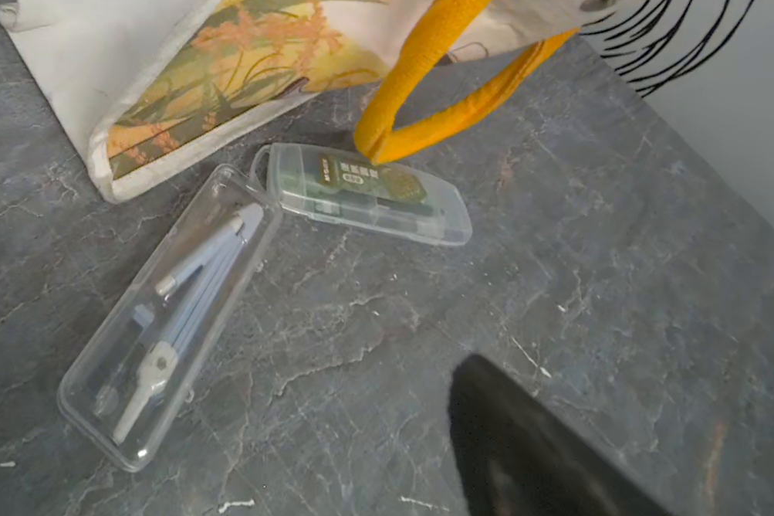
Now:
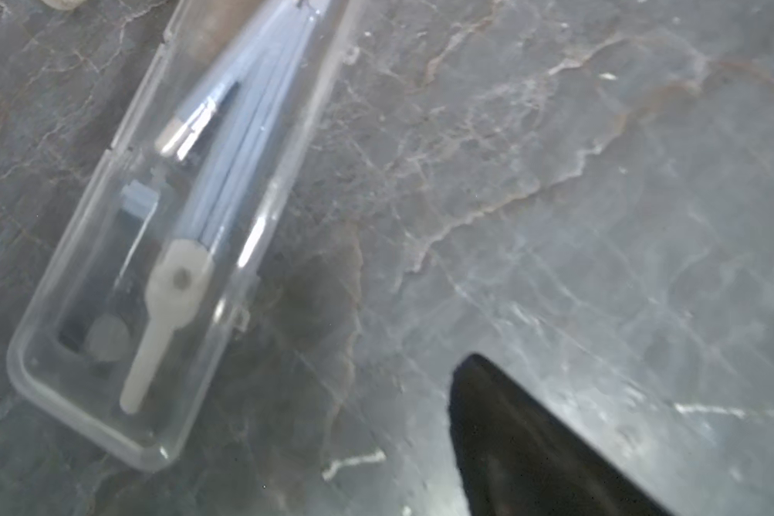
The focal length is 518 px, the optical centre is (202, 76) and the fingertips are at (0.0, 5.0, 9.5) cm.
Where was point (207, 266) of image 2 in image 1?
[174, 362]
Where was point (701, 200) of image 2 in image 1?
[415, 386]
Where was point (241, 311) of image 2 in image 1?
[190, 391]
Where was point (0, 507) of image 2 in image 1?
[16, 501]
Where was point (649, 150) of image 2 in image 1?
[392, 355]
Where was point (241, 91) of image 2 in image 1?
[203, 271]
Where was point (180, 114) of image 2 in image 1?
[172, 274]
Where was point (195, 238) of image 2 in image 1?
[171, 343]
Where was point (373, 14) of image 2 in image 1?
[270, 251]
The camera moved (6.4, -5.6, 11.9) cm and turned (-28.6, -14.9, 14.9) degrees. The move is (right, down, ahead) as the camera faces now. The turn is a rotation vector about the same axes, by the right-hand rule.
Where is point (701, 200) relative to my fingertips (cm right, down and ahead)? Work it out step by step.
Same point in image 1: (415, 386)
Lens distortion: small, but non-square pixels can throw off triangulation
Depth: about 13.3 cm
Right of the camera: about 12.9 cm
Down from the camera: about 3.0 cm
Offset = (right, down, depth) - fingertips = (12.9, 3.0, 13.3) - (0.0, 5.0, 9.5) = (12.9, -2.0, 3.8) cm
Between the fingers? no
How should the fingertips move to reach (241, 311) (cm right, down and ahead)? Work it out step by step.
Same point in image 1: (190, 391)
Lens distortion: small
Without the rotation = (190, 391) rotated by (28.6, 14.9, -14.9) degrees = (362, 85)
Shift in y = 85 - 311 = -226 px
Pixels from centre = 85 - 76 = 9 px
Depth = (focal length * move down - pixels from centre * move ahead) / shift = (518 * (-5.6) - 9 * 11.9) / (-226) = (-2900.8 - 107.1) / (-226) = -3007.9 / (-226) = 13.3 cm
Right of the camera: about 1.0 cm
Down from the camera: about 5.6 cm
Offset = (right, down, depth) - fingertips = (1.0, 5.6, 13.3) - (0.0, 5.0, 9.5) = (1.0, 0.6, 3.8) cm
Between the fingers? no
